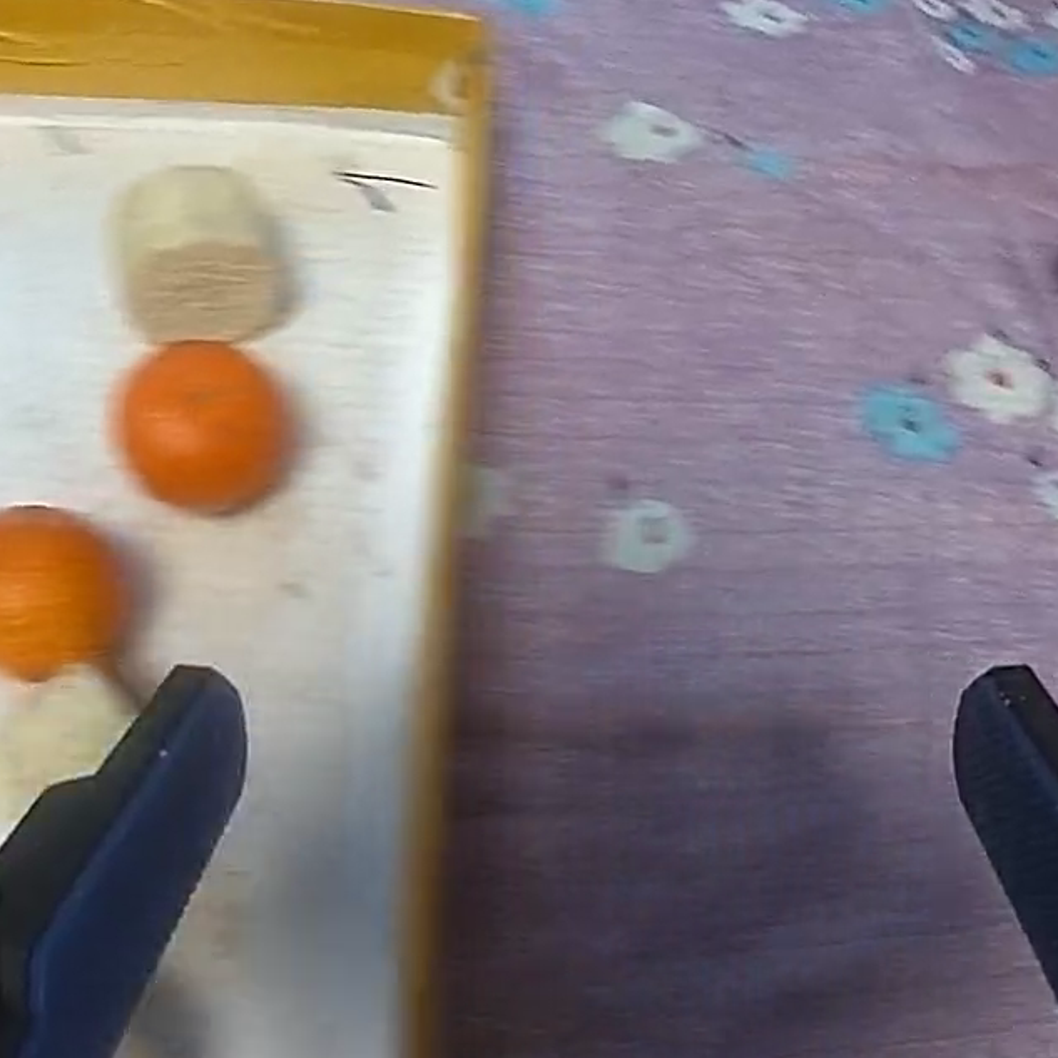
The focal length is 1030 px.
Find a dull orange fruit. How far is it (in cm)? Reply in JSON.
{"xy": [198, 417], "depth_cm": 18.5}
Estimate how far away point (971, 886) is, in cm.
17.5
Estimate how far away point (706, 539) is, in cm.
21.4
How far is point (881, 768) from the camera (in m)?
0.188
